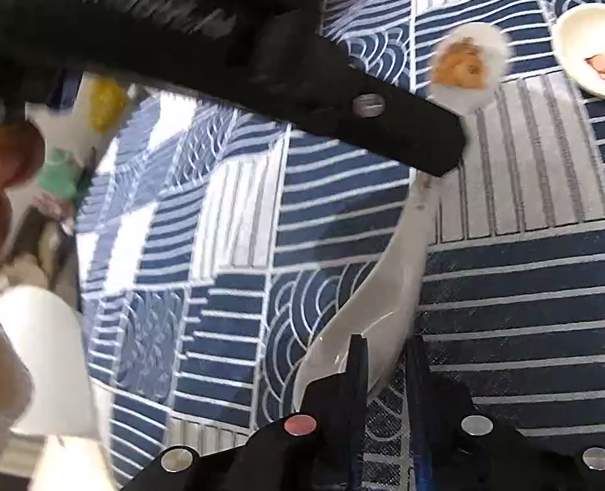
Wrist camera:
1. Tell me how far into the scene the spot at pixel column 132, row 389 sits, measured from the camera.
23.9cm
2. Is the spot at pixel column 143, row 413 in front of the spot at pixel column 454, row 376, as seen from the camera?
no
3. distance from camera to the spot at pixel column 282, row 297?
17.8cm
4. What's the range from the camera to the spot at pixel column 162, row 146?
35.4cm
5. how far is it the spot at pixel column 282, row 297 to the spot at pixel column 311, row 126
10.6cm
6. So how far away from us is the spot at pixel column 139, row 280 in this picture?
28.1cm
